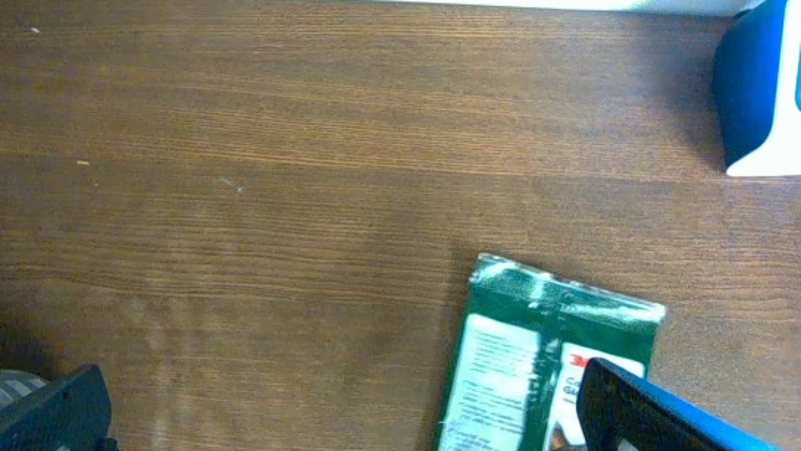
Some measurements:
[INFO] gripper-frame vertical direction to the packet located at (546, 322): down
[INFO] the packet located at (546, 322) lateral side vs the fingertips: right
